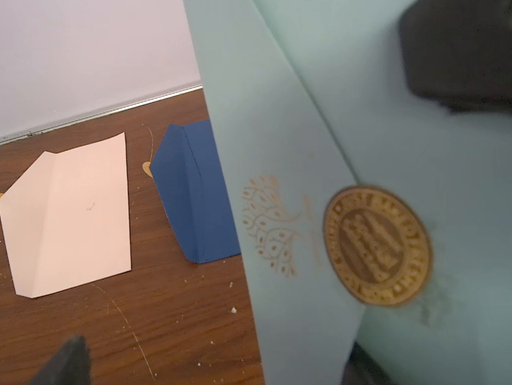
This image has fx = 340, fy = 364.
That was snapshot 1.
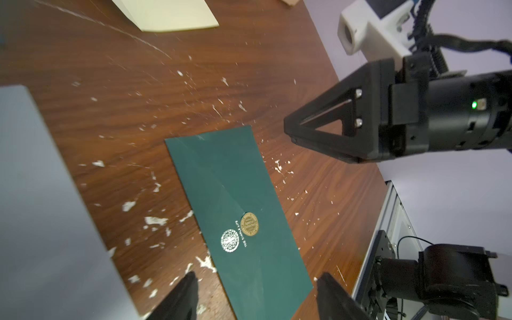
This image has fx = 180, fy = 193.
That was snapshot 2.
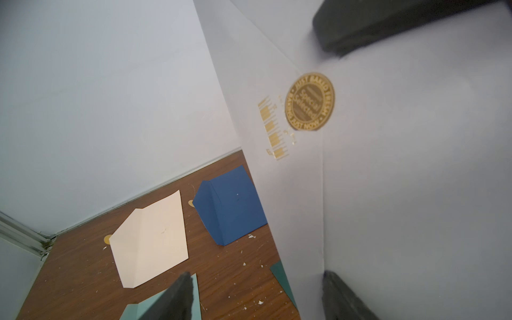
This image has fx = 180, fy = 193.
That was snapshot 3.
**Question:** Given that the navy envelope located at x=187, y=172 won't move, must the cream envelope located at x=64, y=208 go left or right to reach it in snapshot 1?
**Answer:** right

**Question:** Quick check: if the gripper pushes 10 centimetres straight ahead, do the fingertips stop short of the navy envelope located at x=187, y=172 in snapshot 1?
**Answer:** yes

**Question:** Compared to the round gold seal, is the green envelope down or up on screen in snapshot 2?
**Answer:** up

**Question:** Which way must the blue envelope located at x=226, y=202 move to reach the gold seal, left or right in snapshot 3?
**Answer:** right

